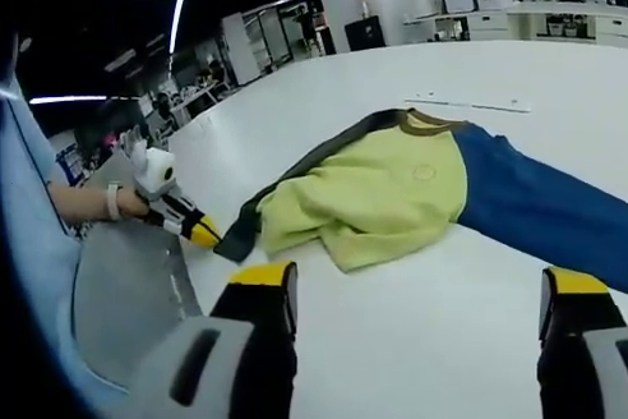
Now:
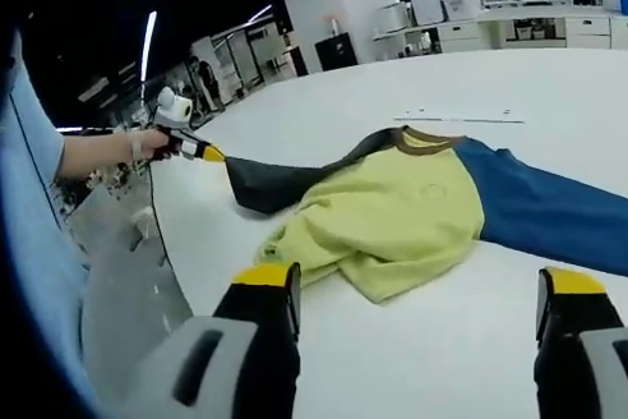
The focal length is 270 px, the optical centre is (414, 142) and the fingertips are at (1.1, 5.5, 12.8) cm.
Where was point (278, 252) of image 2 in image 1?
[264, 214]
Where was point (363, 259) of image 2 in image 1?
[340, 229]
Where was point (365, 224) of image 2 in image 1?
[353, 196]
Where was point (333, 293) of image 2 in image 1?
[311, 259]
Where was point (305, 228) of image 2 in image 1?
[293, 193]
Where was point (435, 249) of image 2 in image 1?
[411, 227]
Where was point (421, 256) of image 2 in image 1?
[396, 231]
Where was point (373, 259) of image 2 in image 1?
[349, 229]
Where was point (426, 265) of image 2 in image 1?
[399, 240]
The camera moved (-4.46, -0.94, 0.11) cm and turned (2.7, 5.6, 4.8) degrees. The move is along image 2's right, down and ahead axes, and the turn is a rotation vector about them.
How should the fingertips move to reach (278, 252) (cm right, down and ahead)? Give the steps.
In image 1: (264, 214)
Lens distortion: noticeable, but triangulation still works here
Without the rotation = (264, 214) rotated by (-2.7, -5.6, -4.8) degrees = (232, 247)
Disparity in x = 232 − 278 = -46 px
Pixels from centre = 232 − 414 = -182 px
Depth = (focal length × move right − pixels from centre × move ahead) / disparity = (270 × (-4.46) − (-182) × 0.11) / (-46) = (-1204.2 − (-20.02)) / (-46) = -1184.18 / (-46) = 25.7 cm
Right of the camera ≈ -15.3 cm
Down from the camera ≈ 12.3 cm
Offset = (right, down, depth) − fingertips = (-15.3, 12.3, 25.7) − (1.1, 5.5, 12.8) = (-16.4, 6.8, 12.9) cm
Would the fingertips close on that exact spot? no
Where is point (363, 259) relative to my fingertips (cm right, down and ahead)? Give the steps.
In image 1: (340, 229)
Lens distortion: small
Without the rotation = (340, 229) rotated by (-2.7, -5.6, -4.8) degrees = (318, 254)
Disparity in x = 318 − 363 = -45 px
Pixels from centre = 318 − 414 = -96 px
Depth = (focal length × move right − pixels from centre × move ahead) / disparity = (270 × (-4.46) − (-96) × 0.11) / (-45) = (-1204.2 − (-10.56)) / (-45) = -1193.64 / (-45) = 26.5 cm
Right of the camera ≈ -5.5 cm
Down from the camera ≈ 12.5 cm
Offset = (right, down, depth) − fingertips = (-5.5, 12.5, 26.5) − (1.1, 5.5, 12.8) = (-6.6, 7.0, 13.7) cm
Would the fingertips close on that exact spot? no
